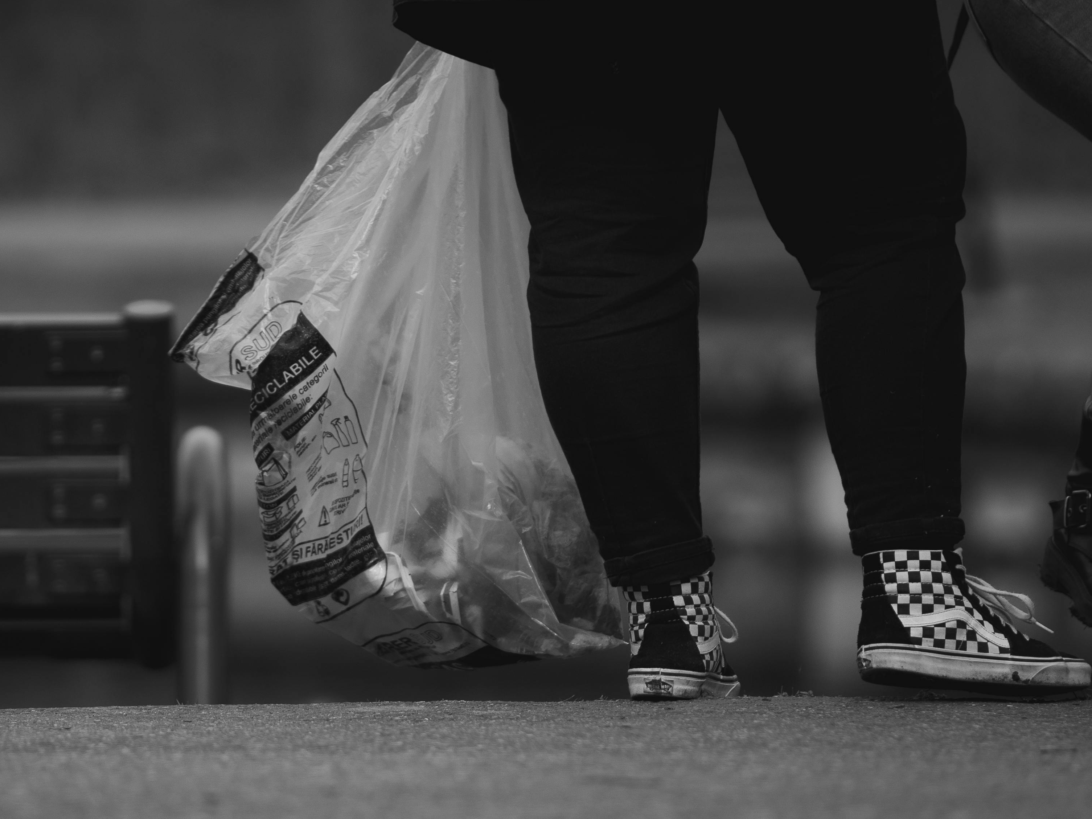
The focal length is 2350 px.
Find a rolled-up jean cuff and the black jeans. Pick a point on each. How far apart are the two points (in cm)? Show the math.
Rolled-up jean cuff: at (661, 563), depth: about 278.0 cm
Black jeans: at (820, 195), depth: about 281.5 cm
Offset across the image: about 47.8 cm
Depth offset = 281.5 - 278.0 = 3.5 cm
Total distance = sqrt(offset across the image^2 + depth offset^2) = sqrt(47.8^2 + 3.5^2) = 47.9 cm
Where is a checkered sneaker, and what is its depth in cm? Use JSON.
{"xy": [936, 601], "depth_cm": 273.4}
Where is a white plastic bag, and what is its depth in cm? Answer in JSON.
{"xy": [411, 393], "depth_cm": 305.7}
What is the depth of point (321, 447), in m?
3.027
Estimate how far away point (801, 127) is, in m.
2.799
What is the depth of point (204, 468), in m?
3.548
